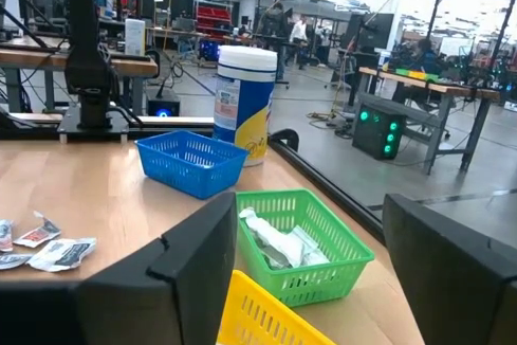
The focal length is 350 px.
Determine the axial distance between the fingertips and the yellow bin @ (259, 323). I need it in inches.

4.2 inches.

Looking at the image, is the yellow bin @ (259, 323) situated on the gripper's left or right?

Left.

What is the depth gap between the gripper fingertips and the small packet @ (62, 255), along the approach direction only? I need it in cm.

20.4 centimeters.

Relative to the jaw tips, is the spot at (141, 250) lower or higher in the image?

Lower.

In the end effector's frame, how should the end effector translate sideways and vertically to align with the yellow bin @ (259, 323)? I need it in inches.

Left by 0.9 inches; down by 6.2 inches.

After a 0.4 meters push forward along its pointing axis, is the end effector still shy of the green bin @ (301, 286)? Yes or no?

No.

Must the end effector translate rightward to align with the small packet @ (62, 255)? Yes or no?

No.

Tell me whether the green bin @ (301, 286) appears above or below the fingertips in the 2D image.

Below.

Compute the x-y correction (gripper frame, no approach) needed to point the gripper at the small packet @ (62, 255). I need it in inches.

Left by 9.2 inches; down by 6.6 inches.

